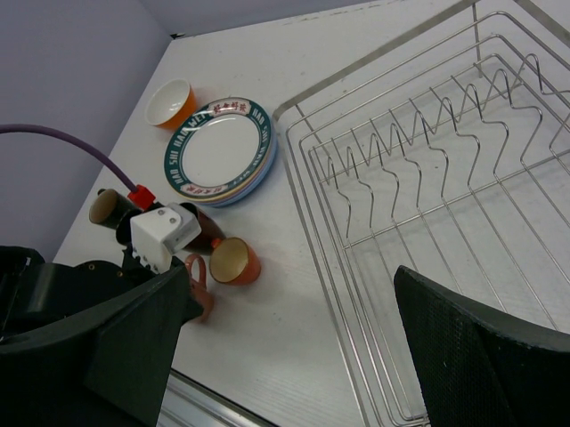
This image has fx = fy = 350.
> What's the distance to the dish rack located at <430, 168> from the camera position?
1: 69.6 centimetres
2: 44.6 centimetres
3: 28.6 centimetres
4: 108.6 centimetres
2
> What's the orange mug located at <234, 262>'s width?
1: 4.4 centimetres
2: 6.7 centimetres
2
